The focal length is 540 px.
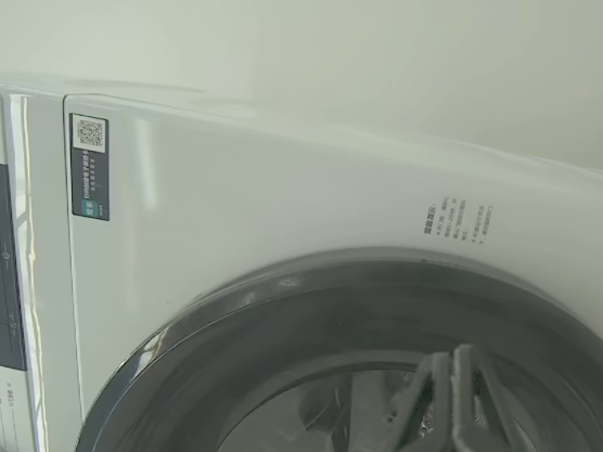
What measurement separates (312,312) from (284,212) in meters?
0.067

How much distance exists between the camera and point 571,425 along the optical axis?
35.6cm

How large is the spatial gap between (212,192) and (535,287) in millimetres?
224

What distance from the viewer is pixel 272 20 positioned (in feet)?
2.943

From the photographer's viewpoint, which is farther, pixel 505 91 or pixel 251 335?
pixel 505 91

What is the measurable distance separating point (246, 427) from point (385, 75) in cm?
63.1

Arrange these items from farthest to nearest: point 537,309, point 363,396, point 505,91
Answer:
point 505,91, point 363,396, point 537,309

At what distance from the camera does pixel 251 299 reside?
34.6 cm

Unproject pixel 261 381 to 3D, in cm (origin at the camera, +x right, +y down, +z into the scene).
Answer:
(-2.9, 11.0, 38.9)

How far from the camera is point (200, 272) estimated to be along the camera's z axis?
38.3 centimetres

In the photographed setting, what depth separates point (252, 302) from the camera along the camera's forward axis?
34.6cm

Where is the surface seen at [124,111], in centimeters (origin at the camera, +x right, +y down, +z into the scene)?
(-10.0, -6.5, 36.6)

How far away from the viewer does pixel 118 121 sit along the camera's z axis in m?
0.368

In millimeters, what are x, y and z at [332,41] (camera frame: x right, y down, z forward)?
(52, -279, 889)

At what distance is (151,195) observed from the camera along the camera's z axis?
14.83 inches

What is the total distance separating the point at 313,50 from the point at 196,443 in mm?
652

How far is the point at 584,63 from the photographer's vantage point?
844 millimetres

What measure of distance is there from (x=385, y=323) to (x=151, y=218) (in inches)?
6.38

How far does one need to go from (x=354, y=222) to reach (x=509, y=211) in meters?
0.104

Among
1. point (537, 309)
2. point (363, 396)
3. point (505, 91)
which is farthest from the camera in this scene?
point (505, 91)

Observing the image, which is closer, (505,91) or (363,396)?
(363,396)

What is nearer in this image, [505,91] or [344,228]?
[344,228]

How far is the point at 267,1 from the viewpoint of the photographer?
894 mm
